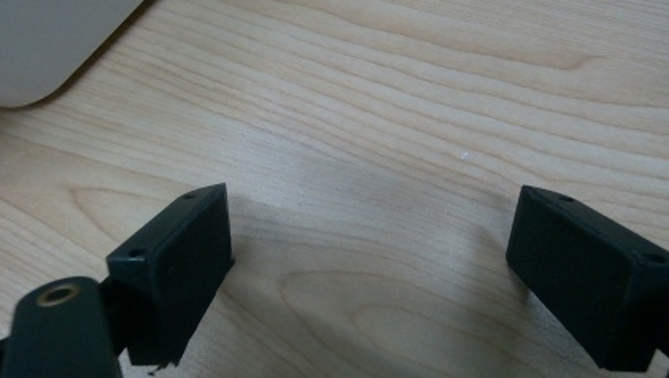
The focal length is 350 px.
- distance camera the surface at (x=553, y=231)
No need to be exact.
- 74 millimeters
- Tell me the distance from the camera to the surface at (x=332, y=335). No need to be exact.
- 90 millimeters
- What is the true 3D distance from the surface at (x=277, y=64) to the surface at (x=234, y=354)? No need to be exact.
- 104 millimeters
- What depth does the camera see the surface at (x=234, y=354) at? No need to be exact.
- 88 millimeters
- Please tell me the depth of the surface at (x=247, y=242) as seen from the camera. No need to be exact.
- 102 millimeters
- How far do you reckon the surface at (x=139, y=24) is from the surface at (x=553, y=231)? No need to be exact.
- 171 millimeters
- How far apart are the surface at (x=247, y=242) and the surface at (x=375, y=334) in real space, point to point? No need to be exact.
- 45 millimeters
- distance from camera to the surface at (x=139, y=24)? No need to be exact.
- 148 millimeters
